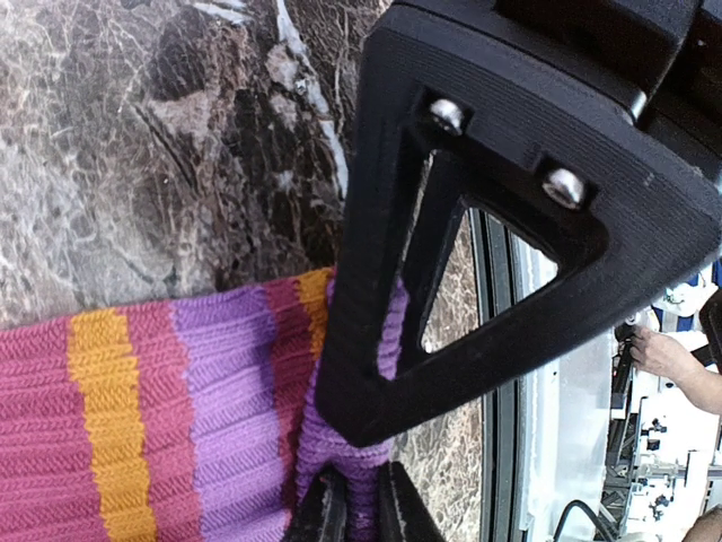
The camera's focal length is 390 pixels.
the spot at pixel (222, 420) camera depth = 7.2 centimeters
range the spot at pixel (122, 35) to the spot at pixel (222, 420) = 8.6 centimeters
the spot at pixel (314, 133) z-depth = 10.4 centimeters
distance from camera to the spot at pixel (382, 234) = 6.6 centimeters
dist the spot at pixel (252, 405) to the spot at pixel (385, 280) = 3.9 centimeters
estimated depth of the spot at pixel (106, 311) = 6.0 centimeters
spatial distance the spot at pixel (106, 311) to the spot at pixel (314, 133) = 7.2 centimeters
